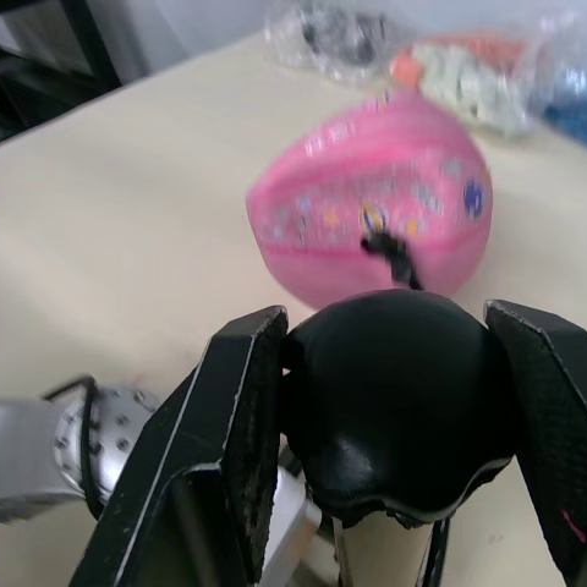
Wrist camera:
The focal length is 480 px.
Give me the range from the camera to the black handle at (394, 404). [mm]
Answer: Approximately 76 millimetres.
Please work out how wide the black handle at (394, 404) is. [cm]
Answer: Probably around 4.1 centimetres.
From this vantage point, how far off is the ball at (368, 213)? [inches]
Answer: Roughly 12.0 inches from the viewpoint.
